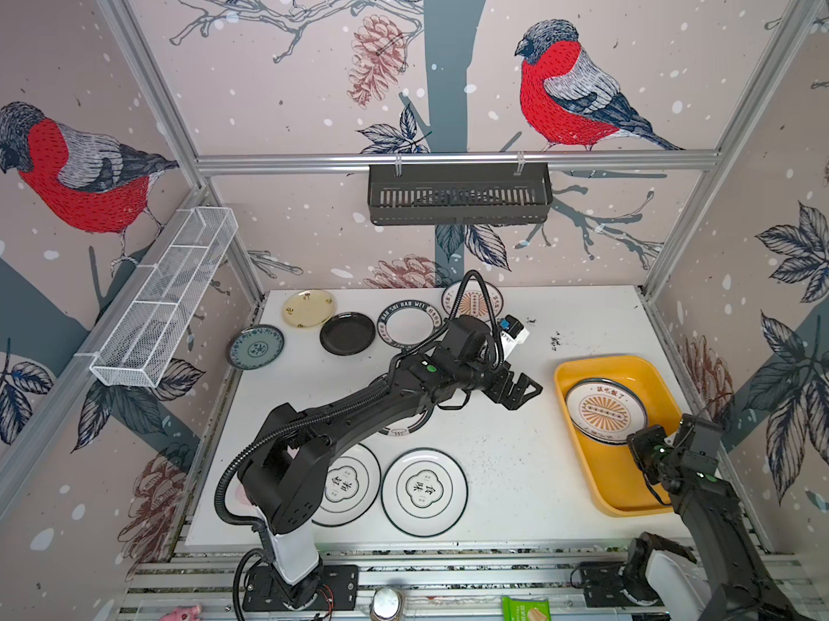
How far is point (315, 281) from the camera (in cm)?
124.9
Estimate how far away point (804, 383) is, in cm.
73.6
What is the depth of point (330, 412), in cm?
49.2
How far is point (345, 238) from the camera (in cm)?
113.4
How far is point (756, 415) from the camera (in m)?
0.854
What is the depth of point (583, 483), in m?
0.851
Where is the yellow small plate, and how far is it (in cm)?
(303, 308), 118.6 cm
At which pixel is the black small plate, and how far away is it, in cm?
(344, 333), 111.4 cm
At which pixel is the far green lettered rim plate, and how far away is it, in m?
(403, 324), 1.141 m
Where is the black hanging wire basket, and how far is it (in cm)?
(397, 195), 95.5 cm
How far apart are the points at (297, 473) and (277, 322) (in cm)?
78.7
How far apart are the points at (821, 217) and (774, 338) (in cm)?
23.3
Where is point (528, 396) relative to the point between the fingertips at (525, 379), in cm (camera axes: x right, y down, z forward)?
-0.8, 2.3, -5.9
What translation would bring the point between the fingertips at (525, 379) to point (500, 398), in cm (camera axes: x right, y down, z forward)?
-6.3, 2.2, -8.8
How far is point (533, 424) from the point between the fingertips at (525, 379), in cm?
20.2
